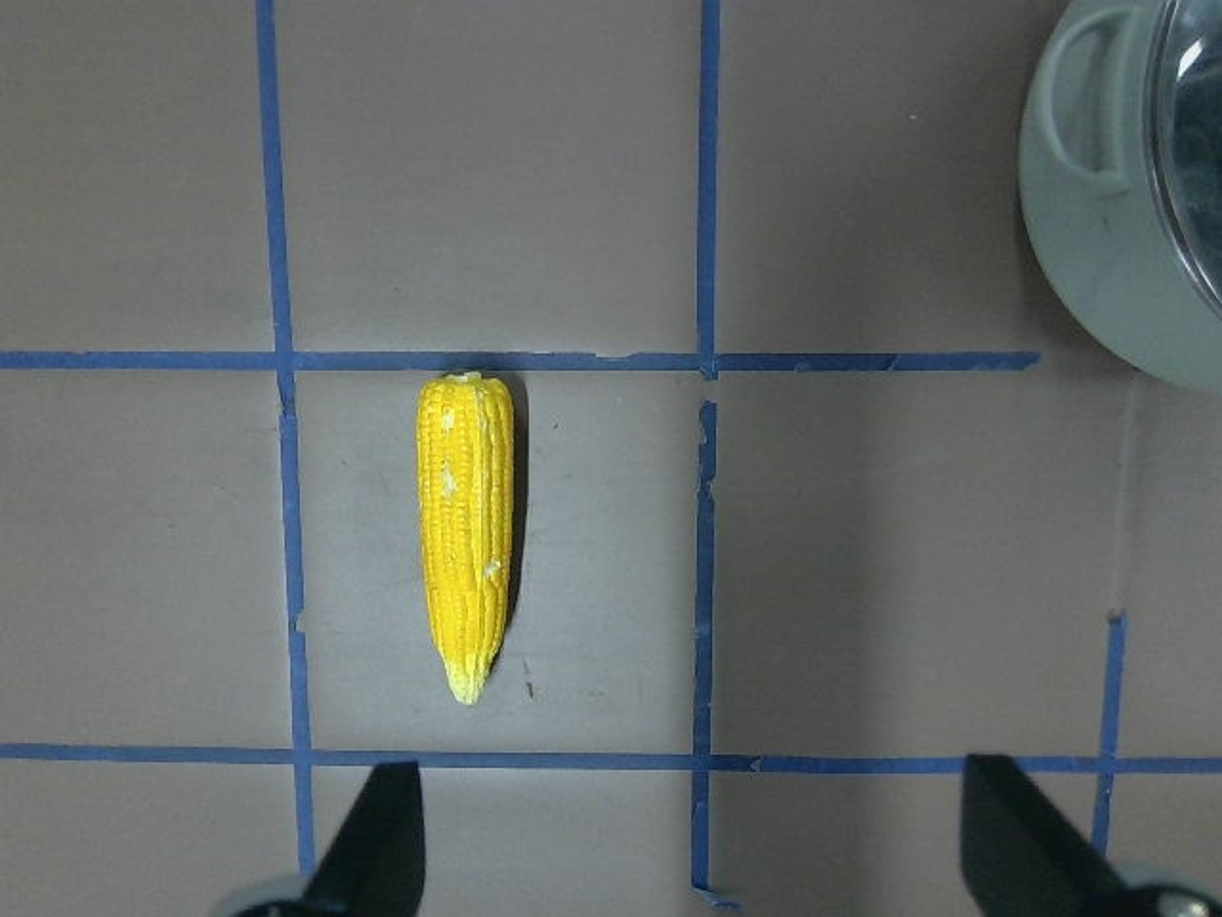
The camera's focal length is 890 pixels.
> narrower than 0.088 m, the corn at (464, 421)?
Yes.
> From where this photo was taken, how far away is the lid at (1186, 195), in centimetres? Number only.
35.5
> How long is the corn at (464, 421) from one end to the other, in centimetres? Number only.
18.4
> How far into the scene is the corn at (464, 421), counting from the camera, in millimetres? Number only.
454
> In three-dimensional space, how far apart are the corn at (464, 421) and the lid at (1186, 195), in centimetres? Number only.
33.4
